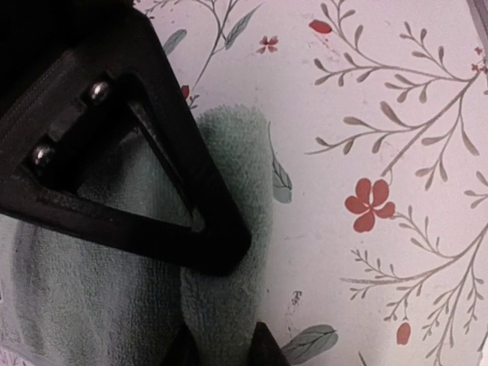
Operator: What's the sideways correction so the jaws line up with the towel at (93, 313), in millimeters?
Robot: Left: 58 mm
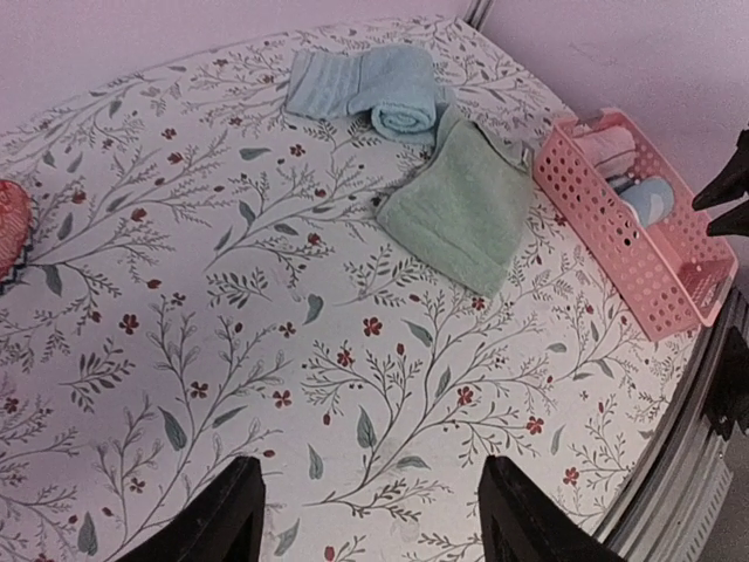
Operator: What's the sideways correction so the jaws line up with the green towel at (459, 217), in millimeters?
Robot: Right: 84 mm
